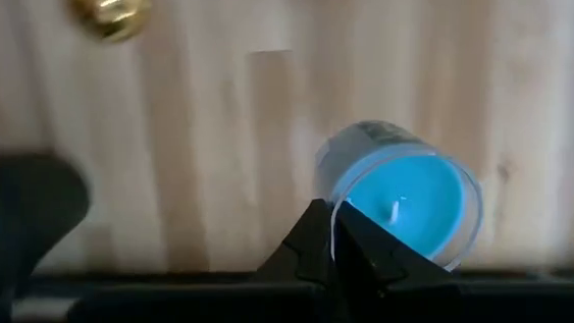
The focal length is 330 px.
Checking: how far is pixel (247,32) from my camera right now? Pixel (247,32) sits about 27.2 centimeters away.
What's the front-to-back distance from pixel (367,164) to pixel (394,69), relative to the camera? Around 16.4 centimeters deeper.
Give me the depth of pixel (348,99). I'd estimate 27.4 centimeters.
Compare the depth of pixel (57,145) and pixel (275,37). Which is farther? Pixel (57,145) is the more distant one.
